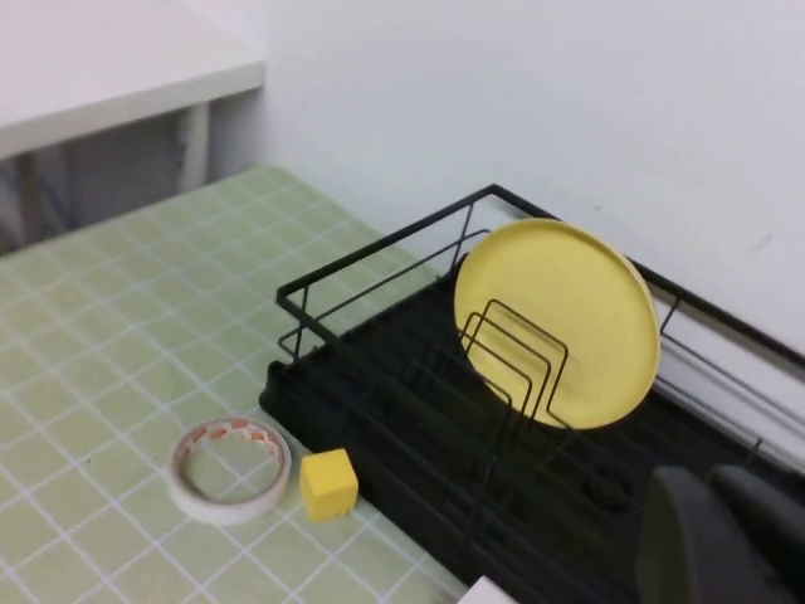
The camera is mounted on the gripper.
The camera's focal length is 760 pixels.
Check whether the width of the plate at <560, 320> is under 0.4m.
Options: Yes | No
Yes
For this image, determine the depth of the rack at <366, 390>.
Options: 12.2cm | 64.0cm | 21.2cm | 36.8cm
64.0cm
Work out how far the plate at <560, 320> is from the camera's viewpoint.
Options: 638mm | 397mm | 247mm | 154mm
638mm
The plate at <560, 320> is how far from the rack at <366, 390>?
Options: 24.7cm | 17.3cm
17.3cm
